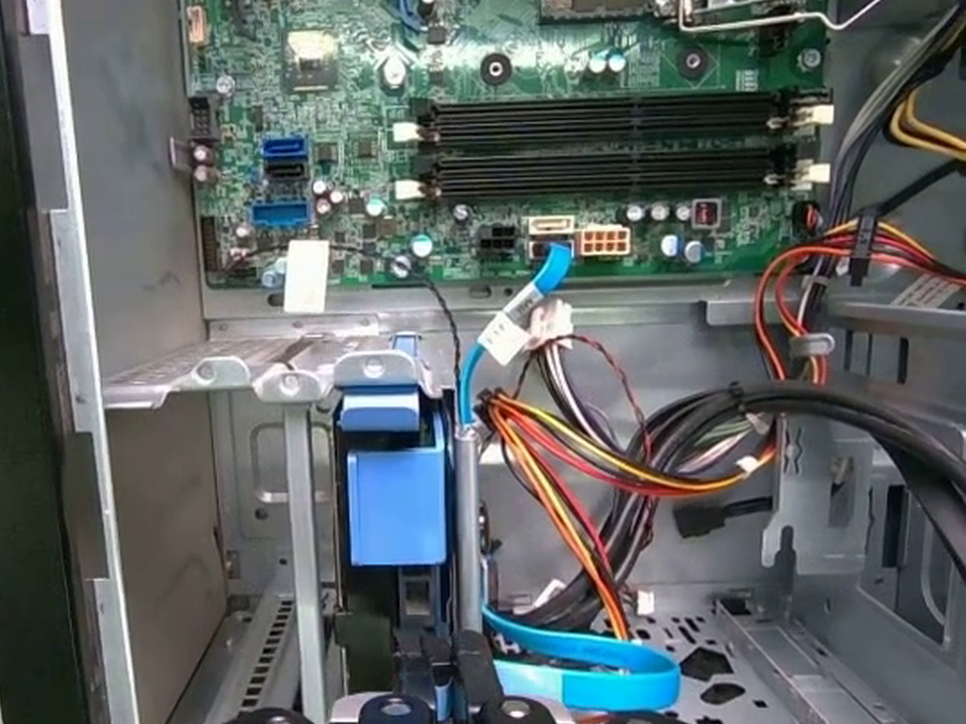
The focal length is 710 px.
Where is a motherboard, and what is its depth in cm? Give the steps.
Position in the image: (447, 113)
Edges: (194, 118), (812, 118)
Size in pixels = 812 − 194 = 618 px
Actual size ≈ 22.9 cm
Depth = focal length × actual size ÷ size in pixels = 710 × 22.9 ÷ 618 = 26.3 cm
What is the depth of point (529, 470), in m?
0.244
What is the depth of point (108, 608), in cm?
15.1
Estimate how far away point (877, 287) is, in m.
0.246
